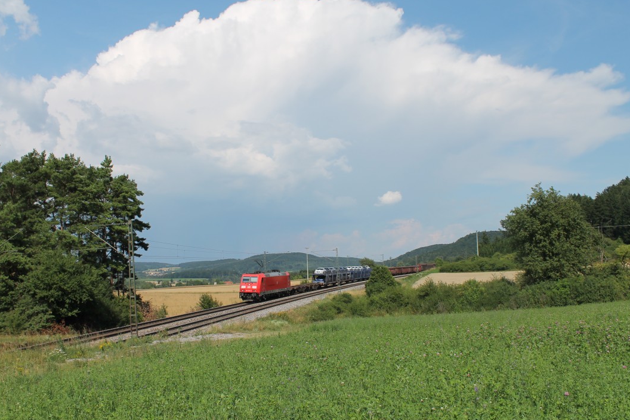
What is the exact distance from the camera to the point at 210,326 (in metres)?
27.4

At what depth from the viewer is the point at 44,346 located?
1996 cm

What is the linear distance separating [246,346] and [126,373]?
4.85 m

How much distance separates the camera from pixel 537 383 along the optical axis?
7108 millimetres

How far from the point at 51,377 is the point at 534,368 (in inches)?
452

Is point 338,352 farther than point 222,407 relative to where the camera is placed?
Yes

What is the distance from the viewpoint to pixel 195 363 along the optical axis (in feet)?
37.3

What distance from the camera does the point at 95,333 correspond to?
26.9 m

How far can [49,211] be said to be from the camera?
40117 millimetres

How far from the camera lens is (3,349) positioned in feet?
66.8

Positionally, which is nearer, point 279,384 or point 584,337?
point 279,384

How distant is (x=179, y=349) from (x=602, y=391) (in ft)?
43.6

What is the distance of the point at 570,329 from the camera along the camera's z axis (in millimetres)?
12710

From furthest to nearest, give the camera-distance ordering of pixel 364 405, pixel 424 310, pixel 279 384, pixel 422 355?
pixel 424 310
pixel 422 355
pixel 279 384
pixel 364 405

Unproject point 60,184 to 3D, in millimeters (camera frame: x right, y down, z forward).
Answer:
(-24294, -2405, 41256)

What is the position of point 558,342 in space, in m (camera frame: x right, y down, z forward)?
(6.24, 3.39, 11.35)

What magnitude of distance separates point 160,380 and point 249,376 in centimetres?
196

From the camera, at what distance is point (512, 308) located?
34.0 meters

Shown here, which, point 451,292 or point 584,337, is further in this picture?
point 451,292

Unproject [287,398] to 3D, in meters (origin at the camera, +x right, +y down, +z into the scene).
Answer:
(-0.46, 3.16, 7.28)

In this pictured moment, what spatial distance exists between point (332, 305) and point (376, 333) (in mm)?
21732

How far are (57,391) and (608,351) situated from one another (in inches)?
464

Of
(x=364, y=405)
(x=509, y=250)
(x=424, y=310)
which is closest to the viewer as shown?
(x=364, y=405)
